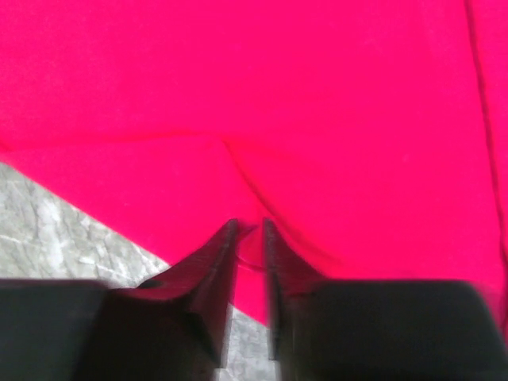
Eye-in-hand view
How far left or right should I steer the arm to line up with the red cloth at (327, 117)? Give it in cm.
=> 4 cm to the right
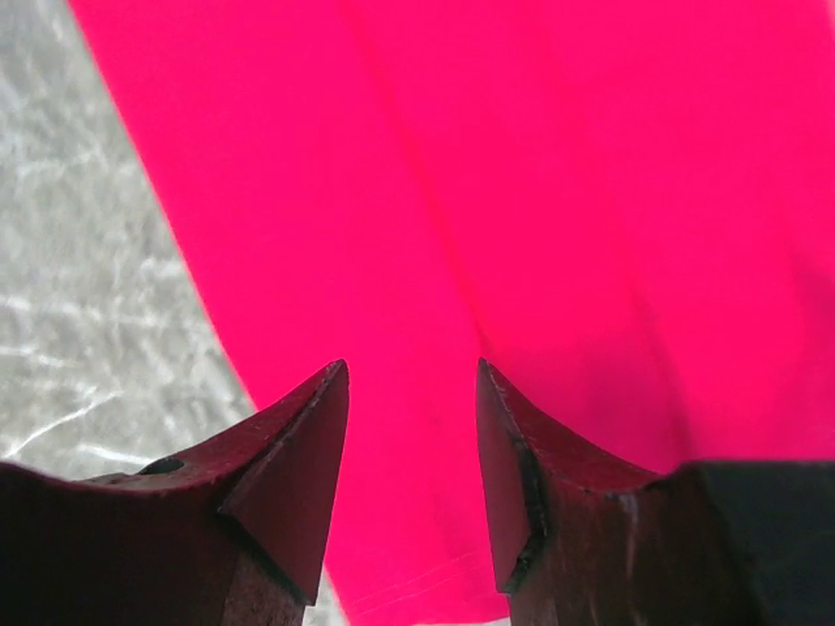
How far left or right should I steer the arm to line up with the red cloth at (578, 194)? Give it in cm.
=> 6 cm to the right
